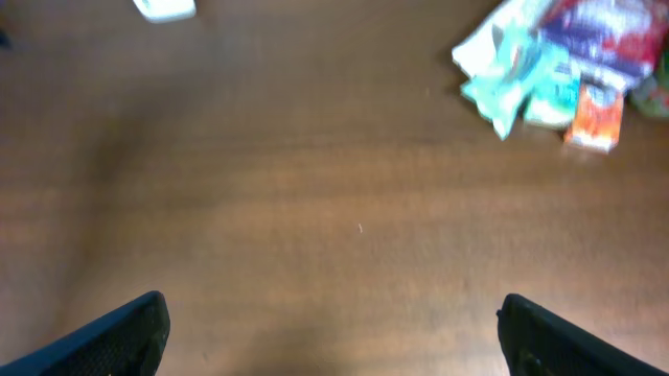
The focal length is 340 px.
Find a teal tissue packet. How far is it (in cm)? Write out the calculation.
Location: (528, 57)
Edge pixels: (482, 114), (538, 42)
Size in pixels = √((538 - 482)² + (114 - 42)²) = 91 px
Real size ≈ 10.8 cm
Depth = focal length · real size / size in pixels = 340 · 10.8 / 91 = 40.4 cm
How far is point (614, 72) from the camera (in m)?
0.41
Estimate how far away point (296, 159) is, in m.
0.45
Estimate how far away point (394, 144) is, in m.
0.45
